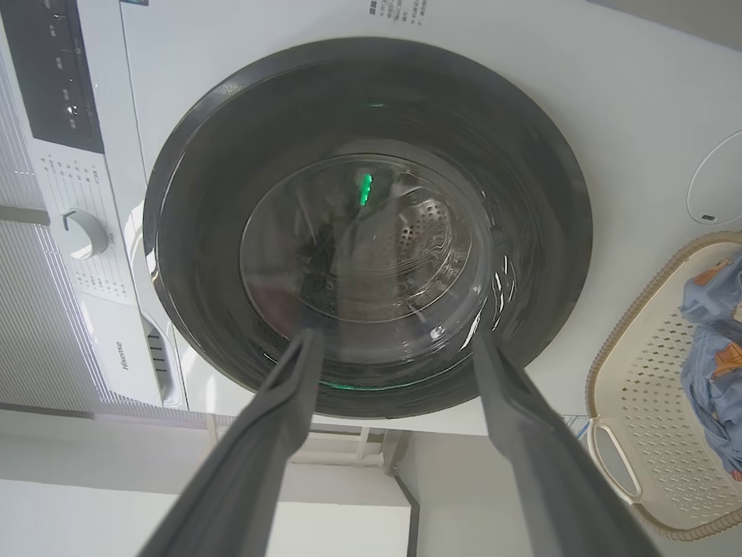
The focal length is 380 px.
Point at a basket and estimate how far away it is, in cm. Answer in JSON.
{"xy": [688, 497], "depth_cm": 39.8}
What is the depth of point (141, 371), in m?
0.524
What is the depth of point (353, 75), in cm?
28.8
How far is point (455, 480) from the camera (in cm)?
122.3
